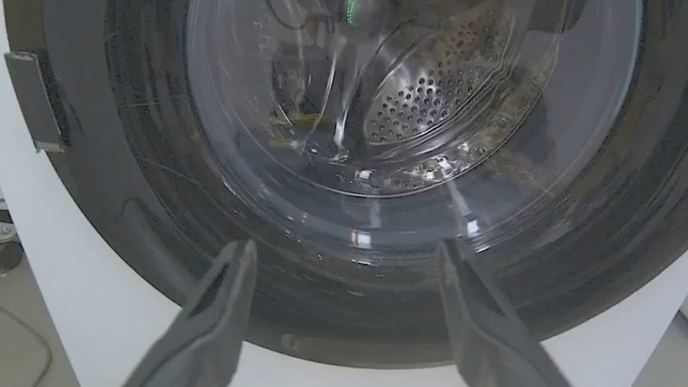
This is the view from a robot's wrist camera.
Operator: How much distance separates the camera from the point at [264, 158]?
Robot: Maybe 374 millimetres.
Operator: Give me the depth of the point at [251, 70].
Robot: Approximately 344 millimetres.
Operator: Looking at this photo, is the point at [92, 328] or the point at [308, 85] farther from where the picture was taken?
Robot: I think the point at [92, 328].
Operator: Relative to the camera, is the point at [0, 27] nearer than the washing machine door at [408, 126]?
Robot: Yep
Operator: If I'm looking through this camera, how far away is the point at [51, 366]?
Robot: I'd say 673 millimetres.
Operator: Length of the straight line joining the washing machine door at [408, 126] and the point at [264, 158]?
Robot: approx 123 millimetres
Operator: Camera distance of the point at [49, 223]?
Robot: Close to 363 millimetres.
